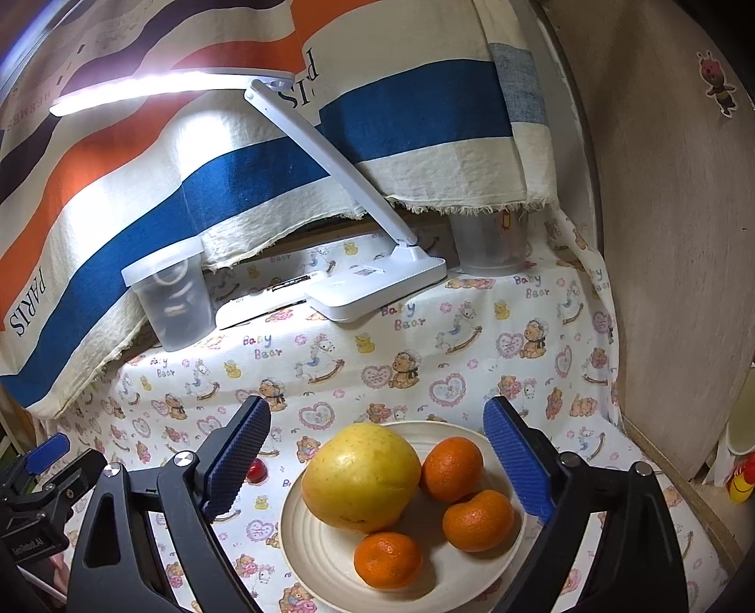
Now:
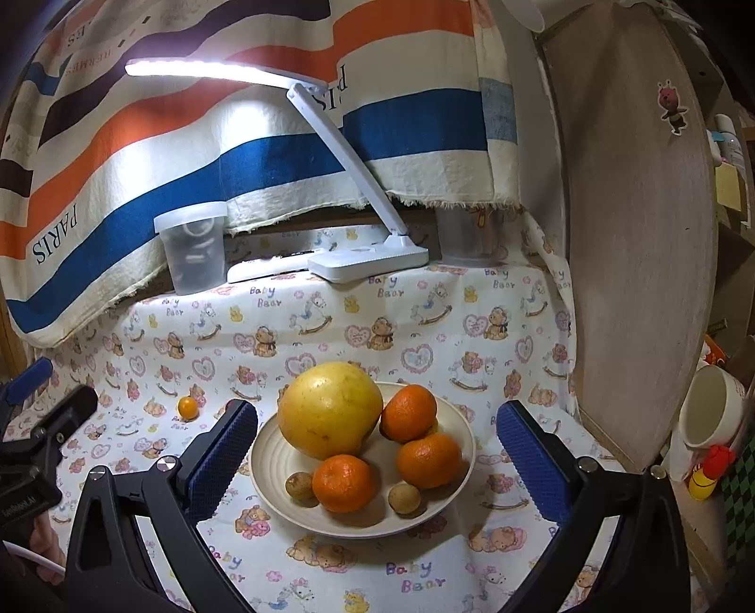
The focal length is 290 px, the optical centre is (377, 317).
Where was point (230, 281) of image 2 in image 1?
[220, 327]
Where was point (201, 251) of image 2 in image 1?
[180, 300]
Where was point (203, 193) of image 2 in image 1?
[171, 230]
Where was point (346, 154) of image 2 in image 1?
[329, 158]
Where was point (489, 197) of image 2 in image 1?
[520, 197]
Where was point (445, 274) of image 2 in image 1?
[471, 290]
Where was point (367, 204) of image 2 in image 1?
[364, 213]
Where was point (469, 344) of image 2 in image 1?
[504, 368]
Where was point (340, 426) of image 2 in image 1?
[377, 508]
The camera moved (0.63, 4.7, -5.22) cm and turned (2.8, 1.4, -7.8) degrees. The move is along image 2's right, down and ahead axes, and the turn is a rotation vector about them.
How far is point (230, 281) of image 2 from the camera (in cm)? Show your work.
Match in image 1: (220, 327)
Lens distortion: too large to triangulate
Depth by eye ≈ 33.2 cm
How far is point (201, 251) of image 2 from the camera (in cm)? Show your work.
Match in image 1: (180, 300)
Lens distortion: too large to triangulate
Depth by eye ≈ 30.0 cm
